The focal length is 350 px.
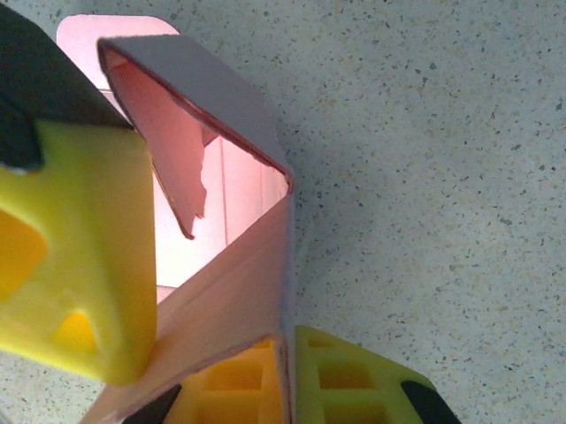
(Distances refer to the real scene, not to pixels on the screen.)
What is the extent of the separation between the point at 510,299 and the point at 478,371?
5.6 cm

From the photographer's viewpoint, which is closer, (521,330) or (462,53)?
(462,53)

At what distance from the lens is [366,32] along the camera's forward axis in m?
0.214

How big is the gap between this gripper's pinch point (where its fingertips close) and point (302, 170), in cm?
15.6

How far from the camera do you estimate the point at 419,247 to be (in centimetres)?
23.1

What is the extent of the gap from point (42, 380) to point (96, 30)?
28.8 cm

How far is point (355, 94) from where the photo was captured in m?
0.221

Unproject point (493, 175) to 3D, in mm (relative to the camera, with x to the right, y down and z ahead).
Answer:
(132, -25, 217)

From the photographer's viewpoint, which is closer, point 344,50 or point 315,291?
point 344,50

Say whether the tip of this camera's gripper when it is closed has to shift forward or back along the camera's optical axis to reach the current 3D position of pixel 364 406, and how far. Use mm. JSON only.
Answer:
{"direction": "back", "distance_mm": 35}

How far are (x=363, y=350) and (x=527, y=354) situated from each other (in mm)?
226

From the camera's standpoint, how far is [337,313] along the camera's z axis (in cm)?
24.7

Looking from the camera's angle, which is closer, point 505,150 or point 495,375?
point 505,150

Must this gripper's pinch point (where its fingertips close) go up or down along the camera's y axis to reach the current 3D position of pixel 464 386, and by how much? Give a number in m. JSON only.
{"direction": "down", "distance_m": 0.086}

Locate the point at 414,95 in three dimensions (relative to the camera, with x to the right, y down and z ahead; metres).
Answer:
(0.082, -0.075, 0.216)

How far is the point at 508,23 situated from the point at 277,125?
15.0cm

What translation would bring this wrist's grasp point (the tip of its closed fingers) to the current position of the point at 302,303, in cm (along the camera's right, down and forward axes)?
(1.1, 2.9, 15.6)

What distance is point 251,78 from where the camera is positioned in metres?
0.229

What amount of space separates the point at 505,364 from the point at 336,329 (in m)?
0.117

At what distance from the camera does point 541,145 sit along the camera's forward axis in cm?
21.0

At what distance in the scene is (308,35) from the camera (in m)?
0.220

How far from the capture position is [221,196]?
0.798ft

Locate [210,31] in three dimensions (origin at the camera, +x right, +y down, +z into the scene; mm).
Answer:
(-49, -122, 228)

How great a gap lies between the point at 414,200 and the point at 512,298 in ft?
0.305

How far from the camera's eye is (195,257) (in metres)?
0.254
